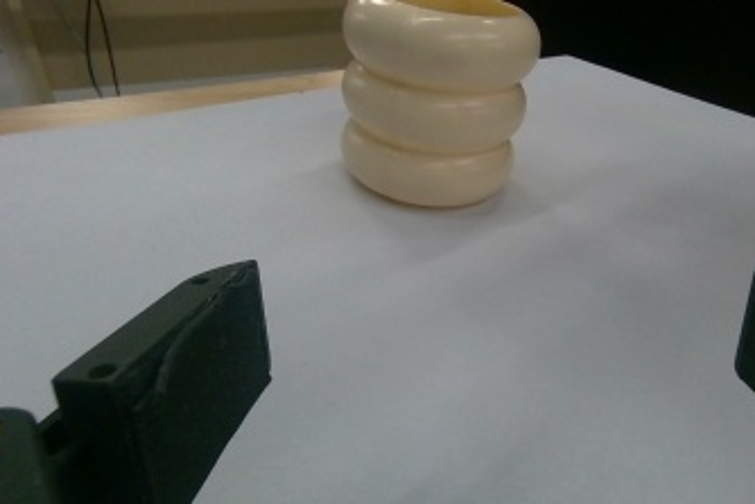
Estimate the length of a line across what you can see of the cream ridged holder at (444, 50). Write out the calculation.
Actual size ≈ 9.4 cm
Edge pixels: (346, 103), (525, 103)
Size in pixels = 525 − 346 = 179 px
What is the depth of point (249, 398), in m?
0.087
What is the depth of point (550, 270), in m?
0.244
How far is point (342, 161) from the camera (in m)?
0.308
